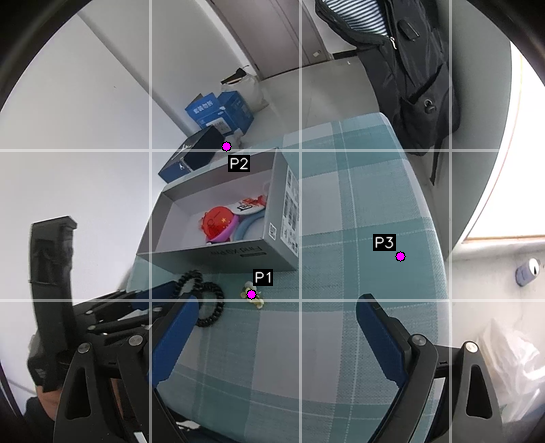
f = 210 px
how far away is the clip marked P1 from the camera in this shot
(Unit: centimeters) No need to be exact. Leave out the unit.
18
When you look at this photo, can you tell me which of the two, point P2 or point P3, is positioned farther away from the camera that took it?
point P2
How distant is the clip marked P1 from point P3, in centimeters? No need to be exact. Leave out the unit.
13
